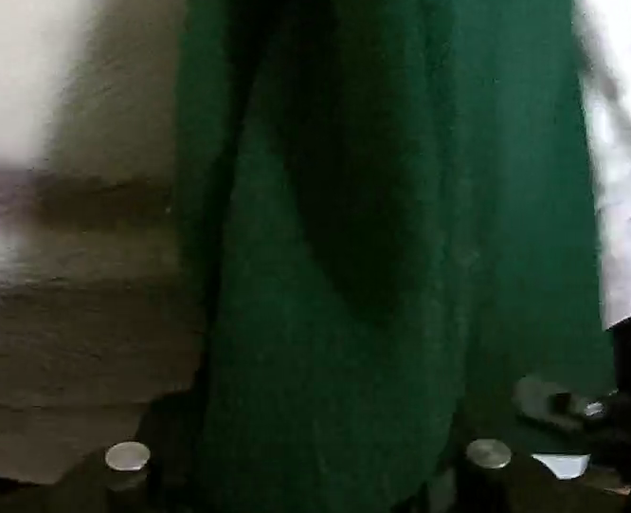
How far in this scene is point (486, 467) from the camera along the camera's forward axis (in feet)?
0.275

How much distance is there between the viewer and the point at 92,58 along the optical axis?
0.162 meters

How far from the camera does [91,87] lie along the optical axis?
16.4 cm

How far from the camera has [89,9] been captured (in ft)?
0.520

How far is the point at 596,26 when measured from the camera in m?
0.451

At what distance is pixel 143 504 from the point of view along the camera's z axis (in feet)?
0.261

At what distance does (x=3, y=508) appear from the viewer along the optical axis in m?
0.073

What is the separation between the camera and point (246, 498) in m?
0.087

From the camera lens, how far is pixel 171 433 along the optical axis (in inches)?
3.68
